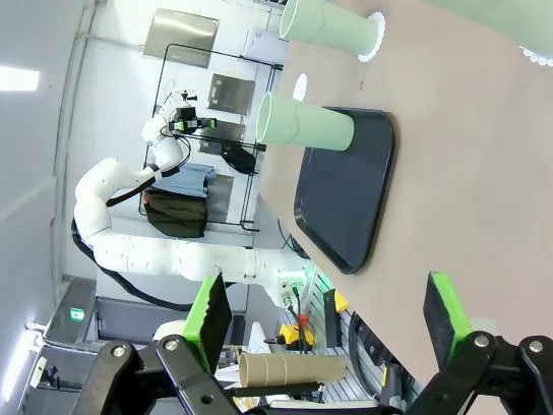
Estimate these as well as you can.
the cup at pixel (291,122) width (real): 0.070 m
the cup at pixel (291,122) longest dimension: 0.173 m
